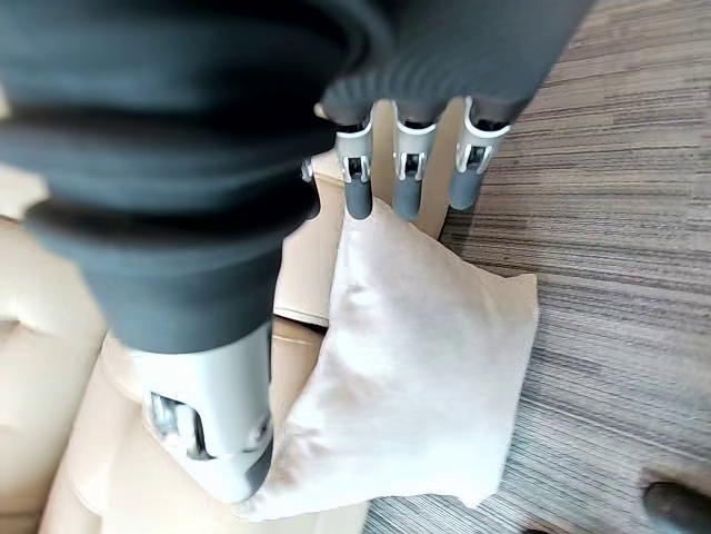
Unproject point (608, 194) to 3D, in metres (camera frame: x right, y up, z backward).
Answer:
(0.468, 0.152, -0.608)

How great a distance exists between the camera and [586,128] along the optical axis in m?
0.654

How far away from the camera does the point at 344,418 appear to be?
1.302ft

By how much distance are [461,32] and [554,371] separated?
658 millimetres

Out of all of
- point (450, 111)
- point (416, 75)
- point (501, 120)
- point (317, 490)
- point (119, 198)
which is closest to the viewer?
point (119, 198)

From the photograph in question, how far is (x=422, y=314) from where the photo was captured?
1.359ft

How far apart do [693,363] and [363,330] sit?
1.594ft

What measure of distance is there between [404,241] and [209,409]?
0.377m

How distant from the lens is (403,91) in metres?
0.078

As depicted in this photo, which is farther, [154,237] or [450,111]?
[450,111]

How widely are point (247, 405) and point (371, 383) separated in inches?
13.61

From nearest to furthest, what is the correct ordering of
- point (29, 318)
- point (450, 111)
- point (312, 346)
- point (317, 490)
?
point (317, 490) → point (312, 346) → point (450, 111) → point (29, 318)

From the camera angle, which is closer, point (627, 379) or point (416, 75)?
point (416, 75)

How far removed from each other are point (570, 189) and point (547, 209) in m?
0.050

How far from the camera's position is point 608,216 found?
1.971 feet

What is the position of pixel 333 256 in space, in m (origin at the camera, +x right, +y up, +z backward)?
(-0.006, 0.036, -0.474)

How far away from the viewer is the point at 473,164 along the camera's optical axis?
14.5 cm

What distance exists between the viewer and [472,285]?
45.1 cm

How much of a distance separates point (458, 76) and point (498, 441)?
54.4cm

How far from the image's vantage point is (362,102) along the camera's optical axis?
0.271 ft

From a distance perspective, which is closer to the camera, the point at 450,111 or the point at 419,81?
the point at 419,81

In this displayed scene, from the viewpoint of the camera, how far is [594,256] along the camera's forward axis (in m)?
0.599

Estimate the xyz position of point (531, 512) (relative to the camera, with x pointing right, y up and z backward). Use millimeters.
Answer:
(310, -368, -560)
